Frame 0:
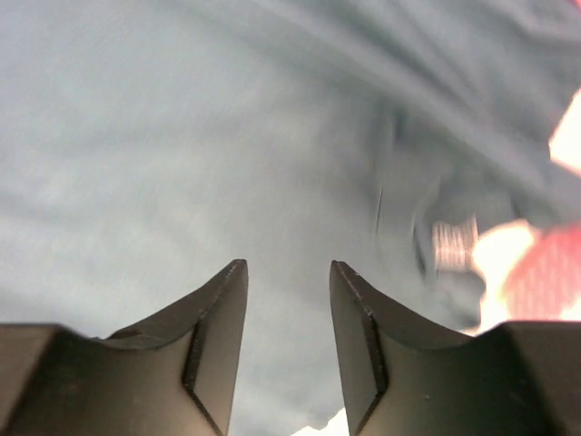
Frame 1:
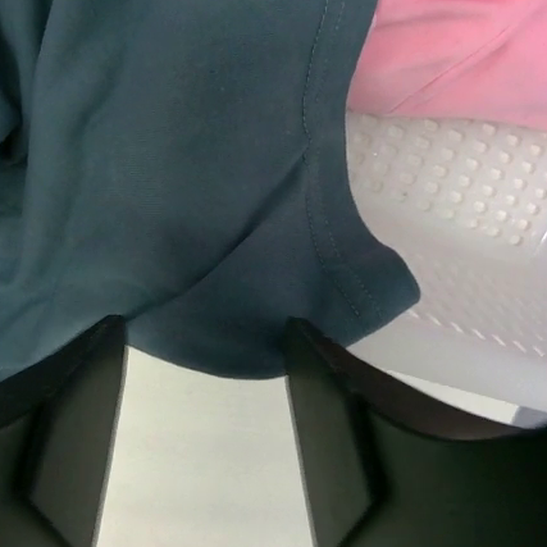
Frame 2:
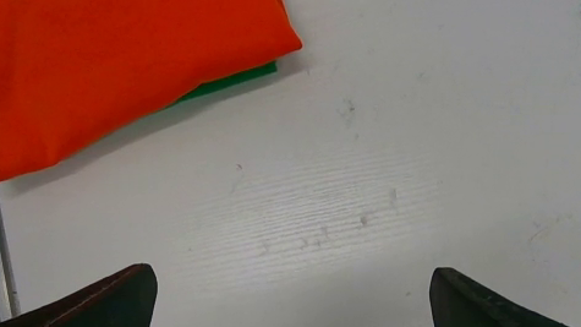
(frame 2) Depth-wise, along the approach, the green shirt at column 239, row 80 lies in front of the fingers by 22.8 cm.
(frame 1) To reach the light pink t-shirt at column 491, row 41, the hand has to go right.
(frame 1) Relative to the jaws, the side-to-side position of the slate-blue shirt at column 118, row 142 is 2.5 cm left.
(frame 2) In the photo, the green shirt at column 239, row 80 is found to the left of the gripper.
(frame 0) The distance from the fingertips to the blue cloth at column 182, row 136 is 11.9 cm.
